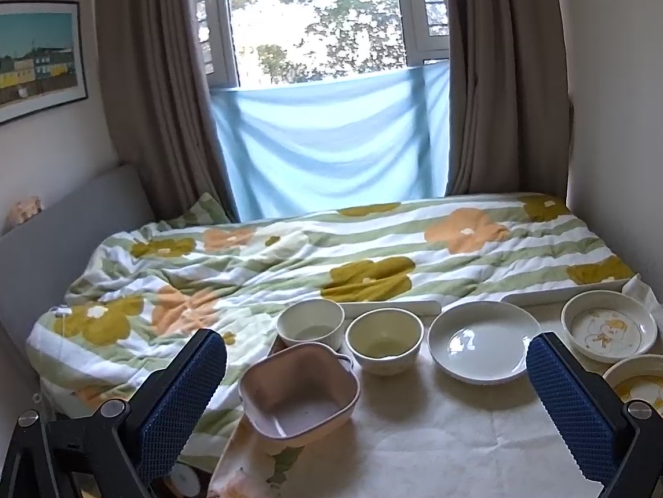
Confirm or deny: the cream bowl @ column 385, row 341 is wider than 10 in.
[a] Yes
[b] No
[b]

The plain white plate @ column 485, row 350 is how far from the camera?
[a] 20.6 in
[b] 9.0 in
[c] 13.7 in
[a]

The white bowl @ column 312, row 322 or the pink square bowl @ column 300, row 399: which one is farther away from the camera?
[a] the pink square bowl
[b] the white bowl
[b]

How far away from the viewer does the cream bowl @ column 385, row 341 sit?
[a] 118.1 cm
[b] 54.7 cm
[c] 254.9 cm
[b]

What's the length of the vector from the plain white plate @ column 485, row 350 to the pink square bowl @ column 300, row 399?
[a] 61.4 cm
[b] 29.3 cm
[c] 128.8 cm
[b]

